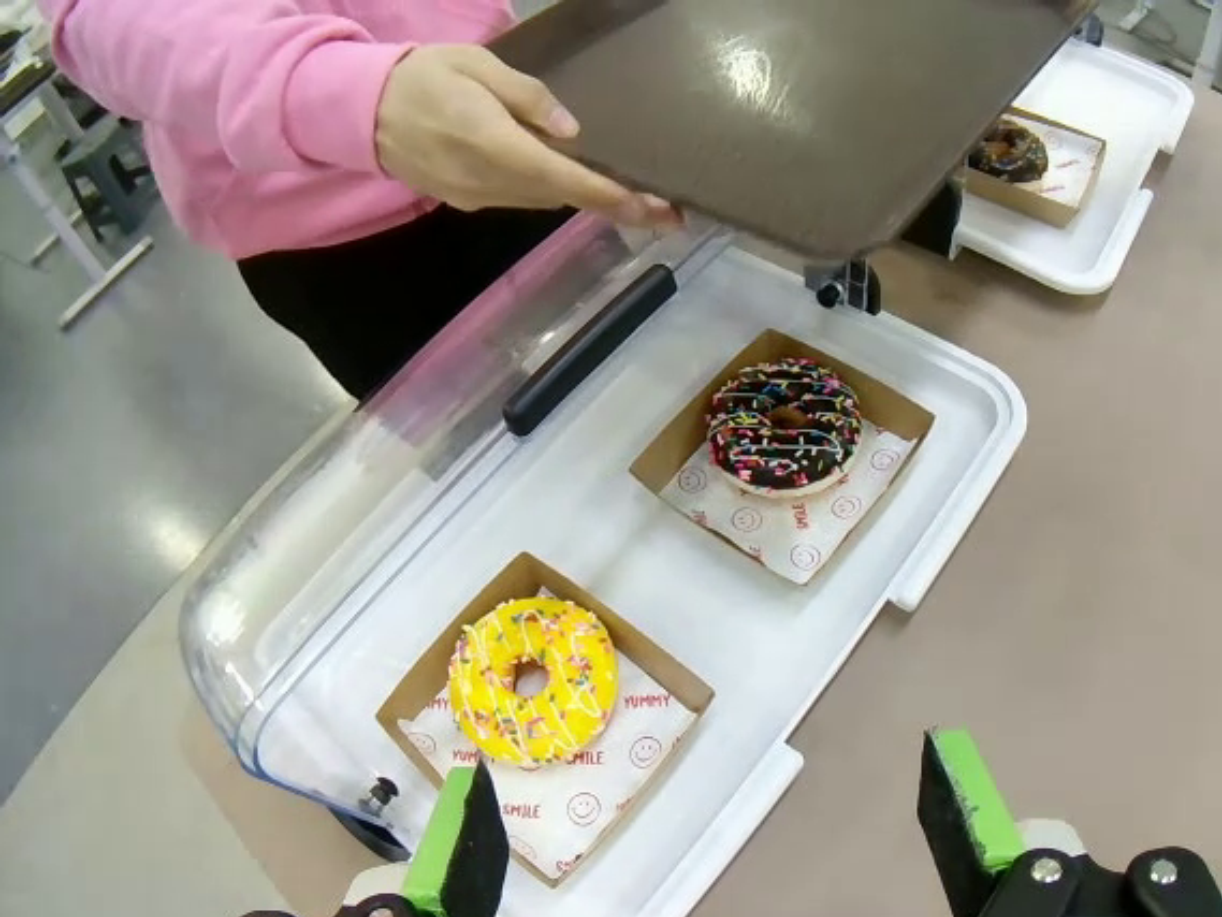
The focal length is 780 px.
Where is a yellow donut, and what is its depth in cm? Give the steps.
Pixel: (555, 634)
Endpoints: (532, 598), (532, 767)
Size in the image = 767 − 598 = 169 px
True size ≈ 9.3 cm
Distance from the camera = focal length × true size / size in the image = 780 × 9.3 / 169 = 42.9 cm
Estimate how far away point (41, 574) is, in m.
1.708
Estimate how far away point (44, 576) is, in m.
1.702
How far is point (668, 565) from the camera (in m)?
0.453
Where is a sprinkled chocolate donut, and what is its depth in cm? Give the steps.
Pixel: (784, 428)
Endpoints: (709, 427), (862, 427)
Size in the image = 862 − 709 = 153 px
True size ≈ 9.1 cm
Distance from the camera = focal length × true size / size in the image = 780 × 9.1 / 153 = 46.4 cm
